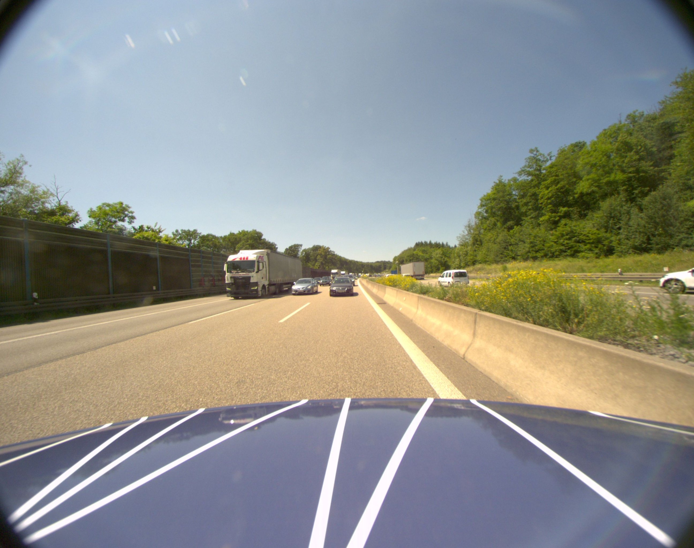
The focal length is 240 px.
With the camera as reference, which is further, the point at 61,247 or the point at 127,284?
the point at 127,284

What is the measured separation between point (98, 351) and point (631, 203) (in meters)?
48.1

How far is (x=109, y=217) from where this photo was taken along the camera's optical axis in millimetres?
21416

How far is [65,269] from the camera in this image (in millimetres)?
13351

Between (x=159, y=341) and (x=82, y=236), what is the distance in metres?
13.6

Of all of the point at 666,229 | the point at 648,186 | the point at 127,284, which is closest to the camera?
the point at 127,284

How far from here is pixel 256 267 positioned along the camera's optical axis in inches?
723

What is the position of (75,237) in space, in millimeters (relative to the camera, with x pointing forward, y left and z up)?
(14026, 15698, 2274)

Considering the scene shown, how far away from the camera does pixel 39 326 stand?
10.1 metres

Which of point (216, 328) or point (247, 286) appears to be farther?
point (247, 286)

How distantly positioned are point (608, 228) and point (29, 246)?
4749 cm

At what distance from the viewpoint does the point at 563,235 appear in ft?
106

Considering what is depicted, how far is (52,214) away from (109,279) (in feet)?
29.5

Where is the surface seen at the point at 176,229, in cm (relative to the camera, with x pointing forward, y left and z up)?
(7005, 4956, 1340)

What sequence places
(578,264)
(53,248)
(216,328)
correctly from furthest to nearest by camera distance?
(578,264), (53,248), (216,328)

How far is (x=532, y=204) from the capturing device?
44.5 metres

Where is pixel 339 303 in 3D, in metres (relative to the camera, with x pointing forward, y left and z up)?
(14.24, 0.51, -1.58)

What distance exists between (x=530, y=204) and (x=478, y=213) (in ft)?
57.5

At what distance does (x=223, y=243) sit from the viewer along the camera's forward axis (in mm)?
75793

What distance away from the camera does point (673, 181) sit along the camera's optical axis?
23.7 m

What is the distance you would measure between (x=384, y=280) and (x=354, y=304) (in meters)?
4.64

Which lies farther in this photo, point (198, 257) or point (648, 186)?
point (648, 186)

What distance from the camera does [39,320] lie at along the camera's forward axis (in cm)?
1155
